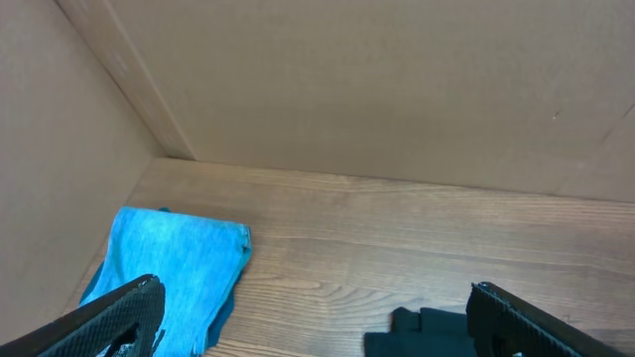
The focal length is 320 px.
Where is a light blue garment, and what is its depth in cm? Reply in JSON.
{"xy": [190, 249], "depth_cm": 55.9}
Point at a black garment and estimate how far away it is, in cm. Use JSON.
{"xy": [429, 331], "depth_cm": 53.8}
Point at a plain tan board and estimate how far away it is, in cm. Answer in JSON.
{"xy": [80, 147], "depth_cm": 60.6}
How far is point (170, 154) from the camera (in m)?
0.82
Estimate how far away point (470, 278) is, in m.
0.59
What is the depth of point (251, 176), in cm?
76.8
